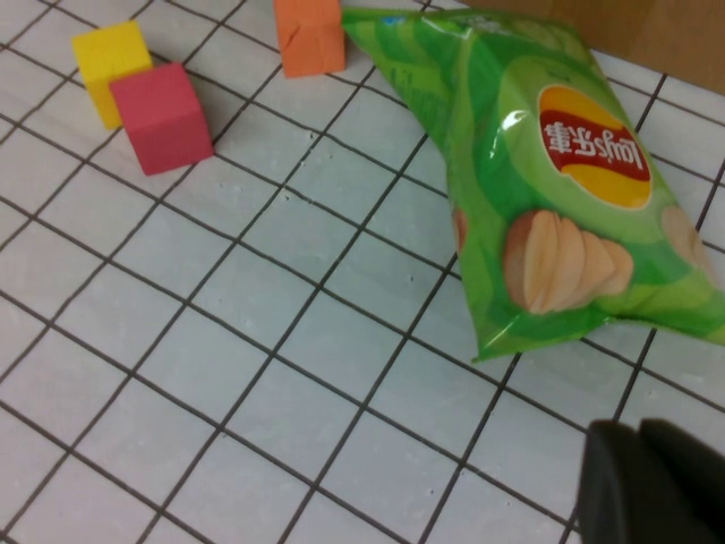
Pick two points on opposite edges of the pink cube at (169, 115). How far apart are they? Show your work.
Real size ≈ 3.5 cm
Edge pixels: (127, 131), (199, 105)
Size in the image = √((199 − 127)² + (131 − 105)²) = 77 px
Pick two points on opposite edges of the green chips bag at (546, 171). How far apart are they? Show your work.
Real size ≈ 8.8 cm
Edge pixels: (452, 211), (636, 135)
Size in the image = √((636 − 452)² + (211 − 135)²) = 199 px
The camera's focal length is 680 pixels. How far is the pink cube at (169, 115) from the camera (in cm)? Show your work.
Depth = focal length × real size / size in the image = 680 × 3.5 / 77 = 30.9 cm
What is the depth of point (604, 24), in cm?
36.8
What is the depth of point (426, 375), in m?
0.302
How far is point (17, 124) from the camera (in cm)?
36.2
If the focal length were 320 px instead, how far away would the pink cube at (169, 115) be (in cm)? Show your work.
Depth = focal length × real size / size in the image = 320 × 3.5 / 77 = 14.5 cm
